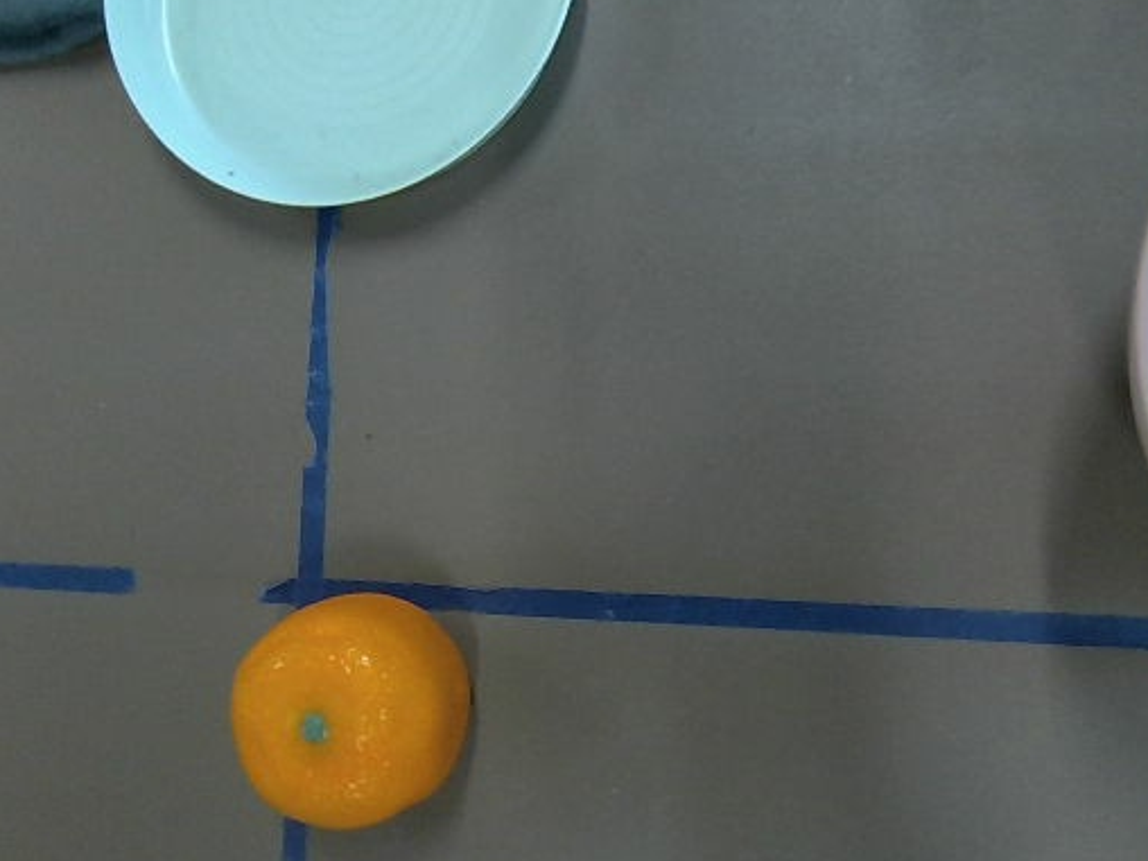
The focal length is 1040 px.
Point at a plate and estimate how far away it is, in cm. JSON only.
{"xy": [322, 48], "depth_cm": 39.4}
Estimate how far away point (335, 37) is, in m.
0.393
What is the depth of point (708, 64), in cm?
36.7
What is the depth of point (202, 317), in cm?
39.8
